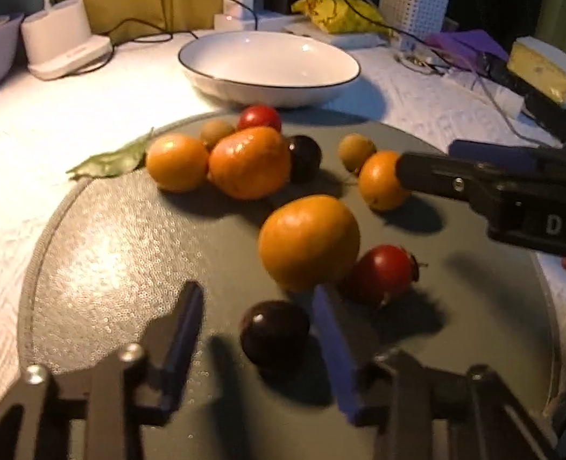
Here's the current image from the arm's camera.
Q: quick check: the spot at pixel (268,265) or the spot at pixel (130,375) closer to cam?
A: The spot at pixel (130,375).
Q: What depth does the camera see the spot at pixel (519,293) at?
A: Approx. 0.161m.
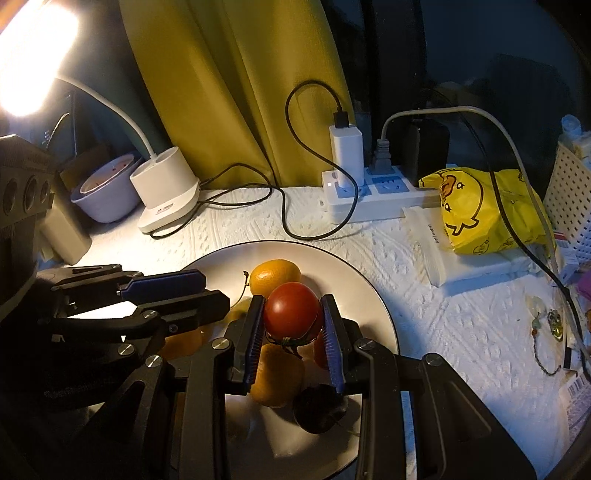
Q: quick check: the spot at pixel (308,376) or the spot at pixel (385,174) closer to cam?
A: The spot at pixel (308,376).
Q: What depth does the camera see the spot at pixel (474,289) at?
A: Approx. 0.138m.
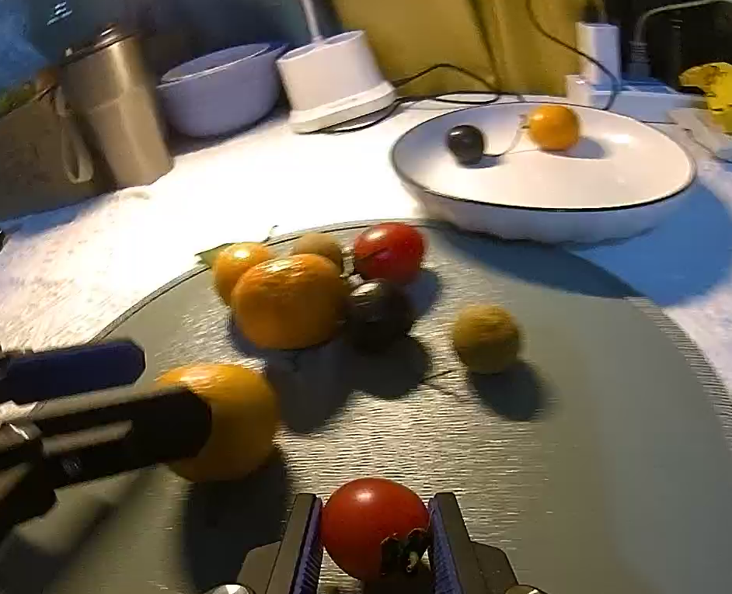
Q: quick check: the spot at pixel (81,338) or the spot at pixel (464,144) closer to cam?
A: The spot at pixel (81,338).
Q: What depth does the camera see the spot at pixel (723,231) at?
A: Approx. 0.209m.
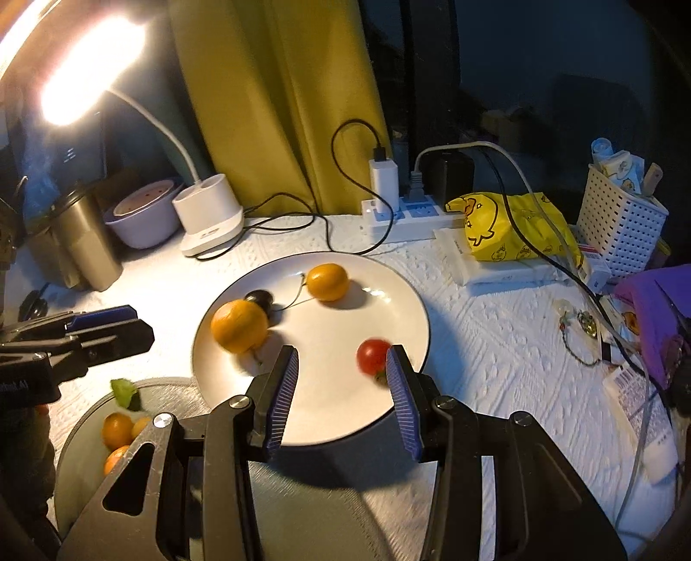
Q: quick check: the spot at pixel (495,260) or the spot at pixel (347,164) closer to cam?
A: The spot at pixel (495,260).
Q: What depth does the camera see the spot at pixel (502,143) at?
A: Approx. 0.328m.
